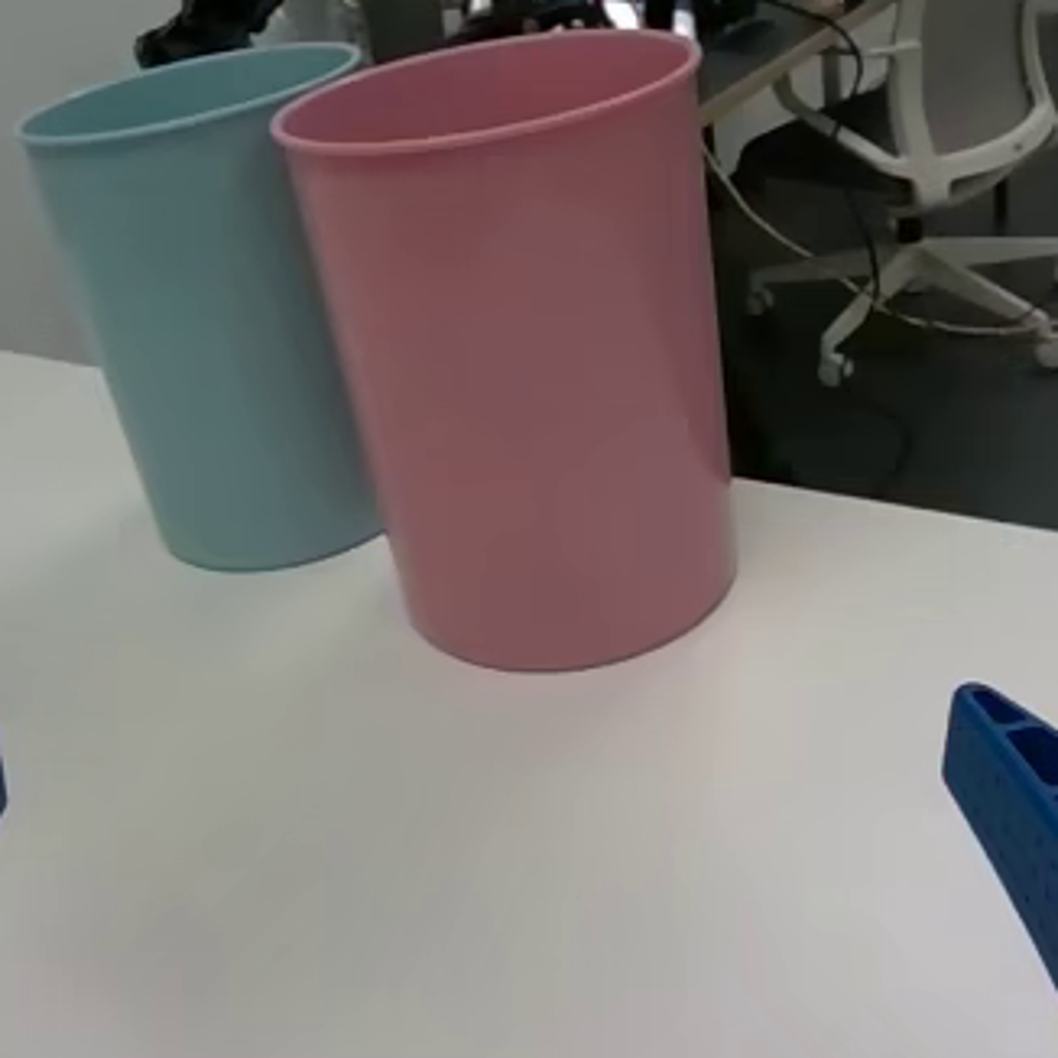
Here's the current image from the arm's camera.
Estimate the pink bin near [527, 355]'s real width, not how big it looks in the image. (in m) 0.143 m
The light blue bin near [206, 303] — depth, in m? 0.559 m
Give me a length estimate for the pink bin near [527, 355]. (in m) 0.267 m
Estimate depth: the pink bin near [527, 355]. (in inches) 17.5 in
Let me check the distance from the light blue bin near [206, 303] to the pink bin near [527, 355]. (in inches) 7.0 in
